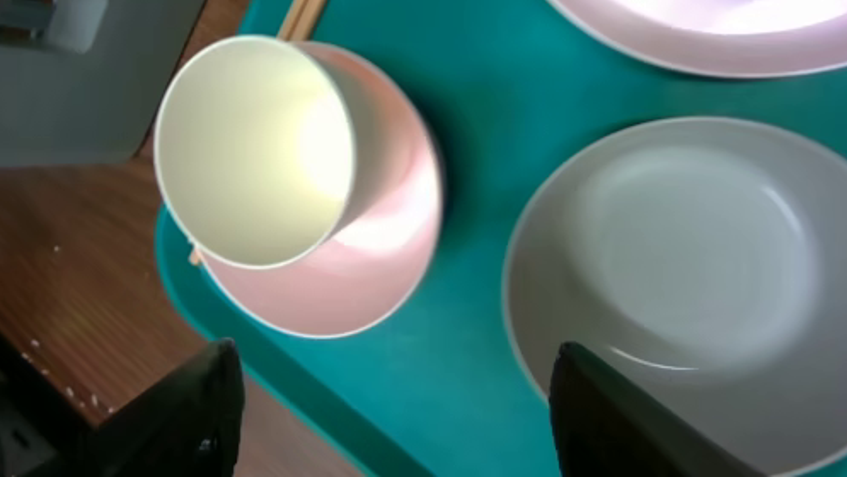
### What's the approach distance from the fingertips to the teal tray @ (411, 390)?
0.127 meters

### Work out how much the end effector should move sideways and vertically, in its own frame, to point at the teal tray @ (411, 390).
right: 0.008 meters, down: 0.139 meters

